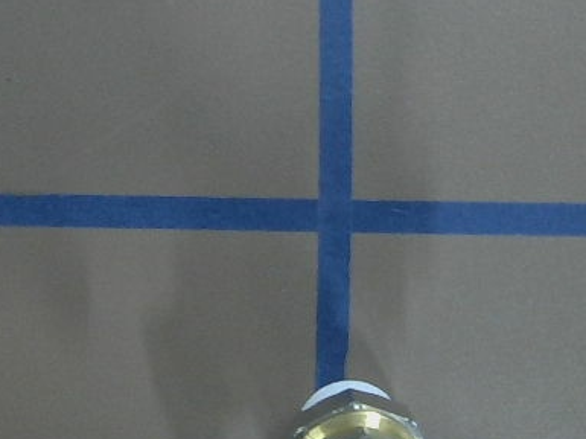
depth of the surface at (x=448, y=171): 0.215m
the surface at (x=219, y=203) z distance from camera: 0.217m
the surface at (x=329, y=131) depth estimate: 0.214m
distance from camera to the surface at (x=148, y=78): 0.213m
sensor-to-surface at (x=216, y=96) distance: 0.214m
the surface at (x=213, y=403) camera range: 0.224m
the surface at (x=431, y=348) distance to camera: 0.221m
